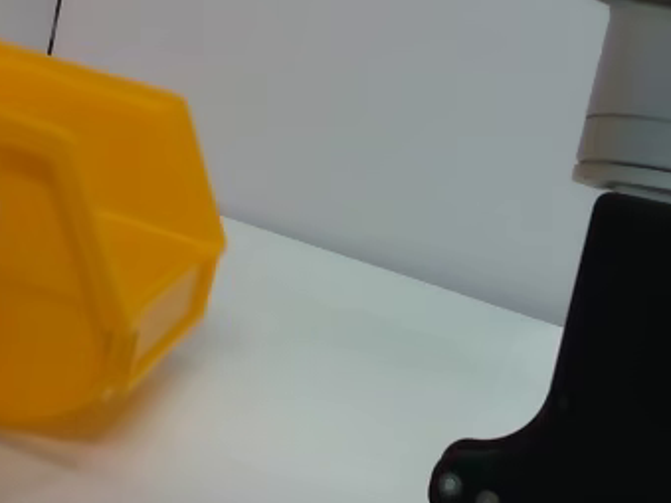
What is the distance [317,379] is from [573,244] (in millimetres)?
294

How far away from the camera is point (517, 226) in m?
0.82

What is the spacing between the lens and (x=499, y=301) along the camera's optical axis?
0.84 meters

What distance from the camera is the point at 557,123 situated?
800 millimetres

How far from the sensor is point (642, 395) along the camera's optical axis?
27.1cm

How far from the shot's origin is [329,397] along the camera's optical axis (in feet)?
1.87

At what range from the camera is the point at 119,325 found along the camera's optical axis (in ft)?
1.39

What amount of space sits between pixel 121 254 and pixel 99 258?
0.398 ft

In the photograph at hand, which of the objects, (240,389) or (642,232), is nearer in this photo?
(642,232)

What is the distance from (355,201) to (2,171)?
0.44 meters

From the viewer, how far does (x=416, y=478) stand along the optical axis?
0.51 m

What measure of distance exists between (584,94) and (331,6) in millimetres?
176

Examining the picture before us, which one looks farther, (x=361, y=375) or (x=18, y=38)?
(x=18, y=38)

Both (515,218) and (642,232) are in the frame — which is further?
(515,218)

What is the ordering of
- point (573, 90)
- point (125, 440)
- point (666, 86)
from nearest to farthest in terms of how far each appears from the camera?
point (666, 86), point (125, 440), point (573, 90)

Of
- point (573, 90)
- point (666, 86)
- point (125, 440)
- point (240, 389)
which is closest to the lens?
point (666, 86)

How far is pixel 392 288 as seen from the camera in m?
0.78

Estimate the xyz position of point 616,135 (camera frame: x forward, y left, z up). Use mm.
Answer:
(275, -63, 26)

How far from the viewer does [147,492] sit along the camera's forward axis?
435 millimetres

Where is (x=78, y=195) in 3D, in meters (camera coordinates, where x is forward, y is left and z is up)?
(0.412, 0.088, 0.019)

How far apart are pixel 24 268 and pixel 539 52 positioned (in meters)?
0.46

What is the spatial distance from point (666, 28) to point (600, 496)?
10.5 centimetres

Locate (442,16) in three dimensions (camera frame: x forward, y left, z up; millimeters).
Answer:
(795, -69, 153)
